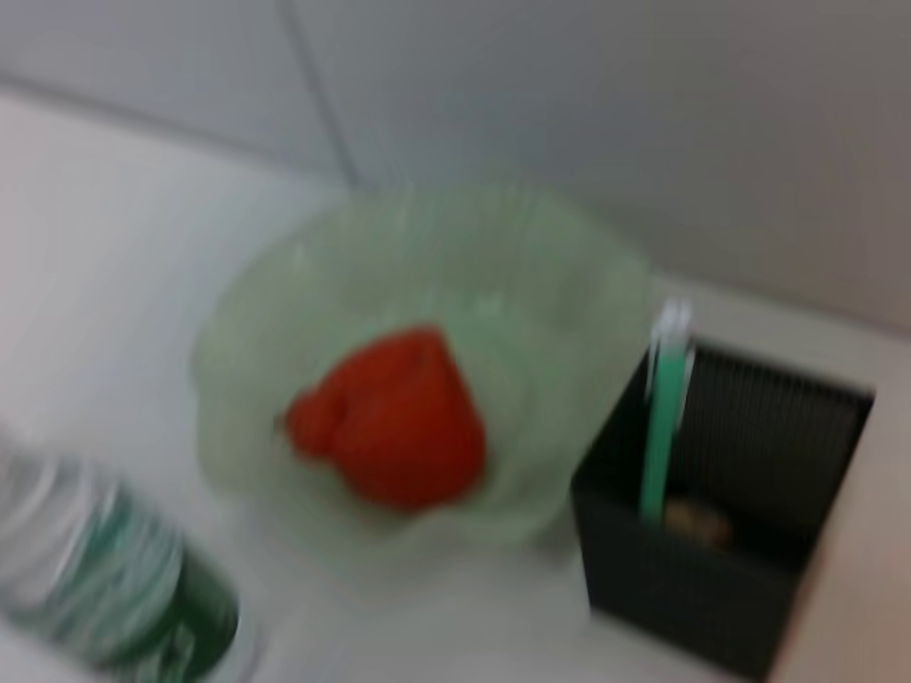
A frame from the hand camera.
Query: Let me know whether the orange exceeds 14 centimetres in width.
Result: No
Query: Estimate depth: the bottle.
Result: 27.4 centimetres
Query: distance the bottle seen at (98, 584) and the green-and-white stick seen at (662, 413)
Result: 19.1 centimetres
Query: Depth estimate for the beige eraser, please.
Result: 35.5 centimetres
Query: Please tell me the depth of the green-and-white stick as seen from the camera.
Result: 29.4 centimetres
